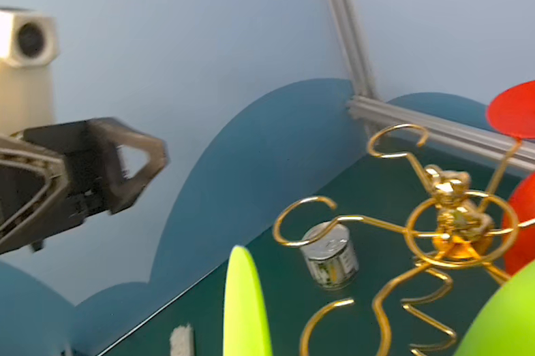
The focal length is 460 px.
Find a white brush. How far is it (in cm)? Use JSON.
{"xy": [180, 340], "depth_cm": 71.6}
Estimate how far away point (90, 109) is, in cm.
74.2
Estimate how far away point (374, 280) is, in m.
0.680
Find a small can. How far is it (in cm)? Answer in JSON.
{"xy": [330, 255], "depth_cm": 67.1}
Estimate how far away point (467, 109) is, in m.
0.772
